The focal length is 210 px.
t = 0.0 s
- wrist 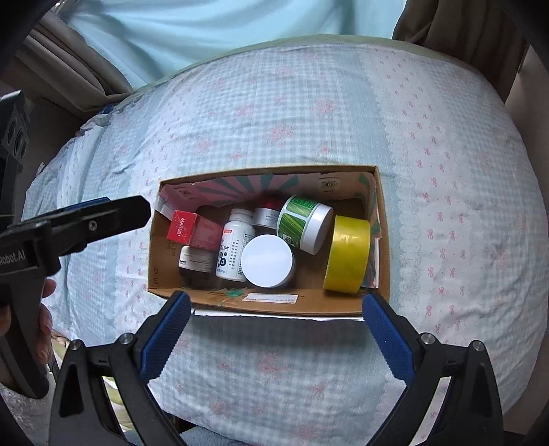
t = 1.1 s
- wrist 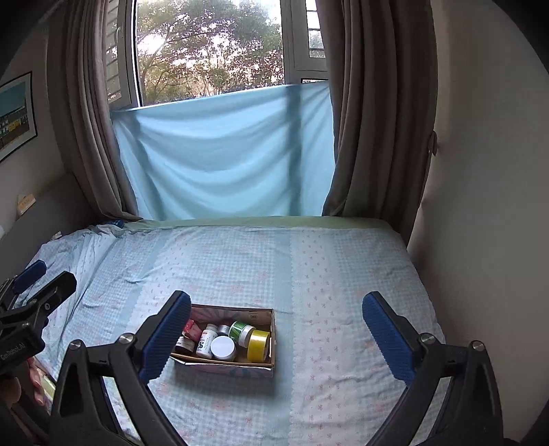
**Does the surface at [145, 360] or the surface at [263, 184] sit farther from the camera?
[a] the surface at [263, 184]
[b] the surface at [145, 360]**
[a] the surface at [263, 184]

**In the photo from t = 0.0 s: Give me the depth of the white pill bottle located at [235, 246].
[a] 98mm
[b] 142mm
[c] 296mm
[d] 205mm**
[c] 296mm

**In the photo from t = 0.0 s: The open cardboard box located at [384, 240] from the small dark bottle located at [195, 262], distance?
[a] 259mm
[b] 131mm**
[a] 259mm

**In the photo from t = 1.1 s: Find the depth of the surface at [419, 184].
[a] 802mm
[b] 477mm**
[a] 802mm

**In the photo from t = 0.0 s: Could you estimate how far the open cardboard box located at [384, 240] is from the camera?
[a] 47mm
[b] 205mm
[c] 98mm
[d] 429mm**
[b] 205mm

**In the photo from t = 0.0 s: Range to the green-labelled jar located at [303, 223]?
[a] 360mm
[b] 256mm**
[b] 256mm

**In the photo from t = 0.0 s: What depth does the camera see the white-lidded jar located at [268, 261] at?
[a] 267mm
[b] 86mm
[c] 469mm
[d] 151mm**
[a] 267mm

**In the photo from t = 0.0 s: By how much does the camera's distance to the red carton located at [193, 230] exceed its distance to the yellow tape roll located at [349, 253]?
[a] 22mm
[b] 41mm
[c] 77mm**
[b] 41mm

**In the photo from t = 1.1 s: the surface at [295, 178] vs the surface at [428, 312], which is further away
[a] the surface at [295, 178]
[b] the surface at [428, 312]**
[a] the surface at [295, 178]

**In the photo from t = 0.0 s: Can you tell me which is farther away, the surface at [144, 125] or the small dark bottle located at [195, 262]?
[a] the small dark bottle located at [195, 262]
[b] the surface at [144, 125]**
[b] the surface at [144, 125]

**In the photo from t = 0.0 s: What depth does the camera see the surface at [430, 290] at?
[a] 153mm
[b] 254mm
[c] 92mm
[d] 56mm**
[b] 254mm

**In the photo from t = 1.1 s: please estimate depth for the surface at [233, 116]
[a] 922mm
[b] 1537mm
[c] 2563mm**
[a] 922mm

